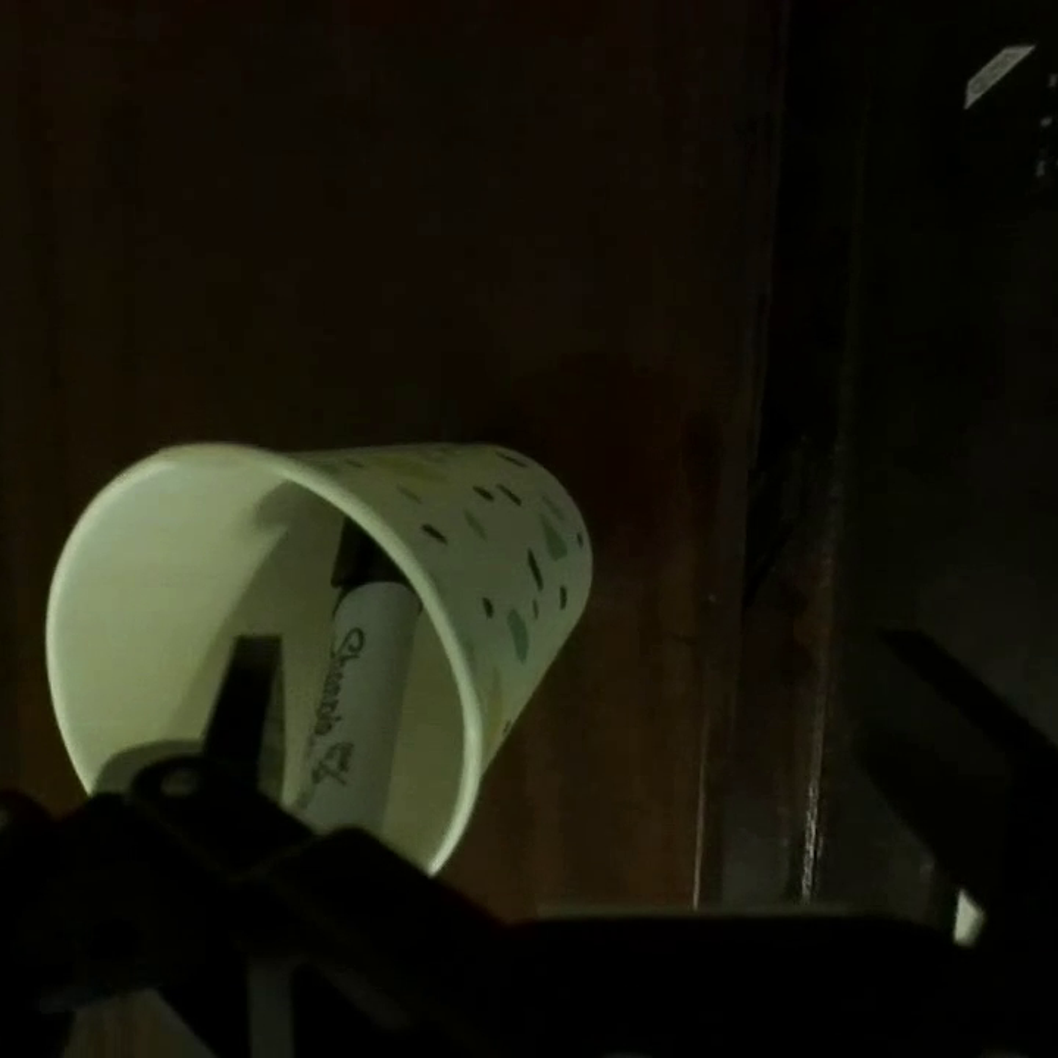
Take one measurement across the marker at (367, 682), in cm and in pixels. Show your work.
Real span ≈ 1.6 cm
Opposite edges: (324, 675), (402, 689)
Span in the image = √((402 − 324)² + (689 − 675)²) = 79 px
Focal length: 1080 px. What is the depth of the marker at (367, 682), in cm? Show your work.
Depth = focal length × real span / span in the image = 1080 × 1.6 / 79 = 21.9 cm
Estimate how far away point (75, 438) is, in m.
0.358
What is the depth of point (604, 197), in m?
0.256
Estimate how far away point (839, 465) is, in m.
0.469
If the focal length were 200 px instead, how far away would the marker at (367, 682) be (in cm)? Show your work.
Depth = focal length × real span / span in the image = 200 × 1.6 / 79 = 4.1 cm
